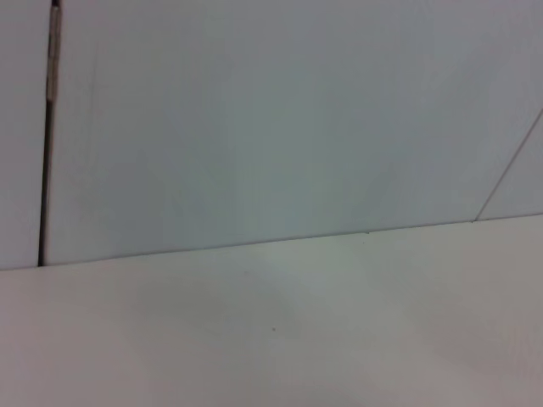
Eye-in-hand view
Input: What's the straight distance from the surface at x=434, y=298 over to the surface at x=538, y=84?
(A) 127 millimetres (B) 184 millimetres (C) 88 millimetres
Output: (B) 184 millimetres
Input: whats closer to the camera the surface at x=133, y=200 or the surface at x=434, y=298
(A) the surface at x=434, y=298 (B) the surface at x=133, y=200
Output: (B) the surface at x=133, y=200
Input: Need depth of the surface at x=439, y=165 from the camera.
(A) 1314 millimetres (B) 733 millimetres (C) 408 millimetres
Output: (C) 408 millimetres
Input: I'm trying to tell which is farther from the camera, the surface at x=538, y=84 or the surface at x=156, y=158.
(A) the surface at x=538, y=84 (B) the surface at x=156, y=158
Output: (A) the surface at x=538, y=84
Input: Work out how far the surface at x=500, y=86 is from the camera's viewpoint.
(A) 547 millimetres (B) 378 millimetres (C) 261 millimetres
Output: (B) 378 millimetres
Input: Taking depth into account, what's the distance between the surface at x=439, y=165 and the surface at x=156, y=158?
(A) 110 millimetres (B) 25 millimetres (C) 53 millimetres (D) 230 millimetres
Output: (D) 230 millimetres
